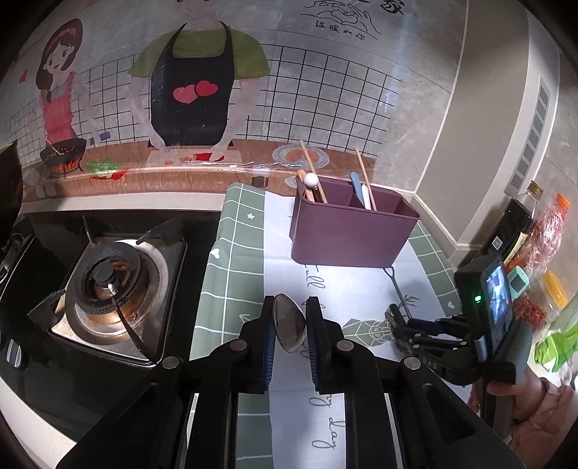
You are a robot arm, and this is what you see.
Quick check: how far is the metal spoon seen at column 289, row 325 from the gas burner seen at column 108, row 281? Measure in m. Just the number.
0.245
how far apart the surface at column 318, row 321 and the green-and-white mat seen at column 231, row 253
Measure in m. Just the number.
0.243
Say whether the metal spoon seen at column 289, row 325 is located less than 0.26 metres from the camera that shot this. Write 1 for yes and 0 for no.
1
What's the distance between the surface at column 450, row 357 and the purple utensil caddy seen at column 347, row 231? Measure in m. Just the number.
0.208
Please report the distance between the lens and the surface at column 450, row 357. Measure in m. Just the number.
0.147
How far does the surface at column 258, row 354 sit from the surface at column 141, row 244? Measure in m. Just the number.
0.314
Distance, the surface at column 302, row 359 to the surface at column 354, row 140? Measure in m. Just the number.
0.410
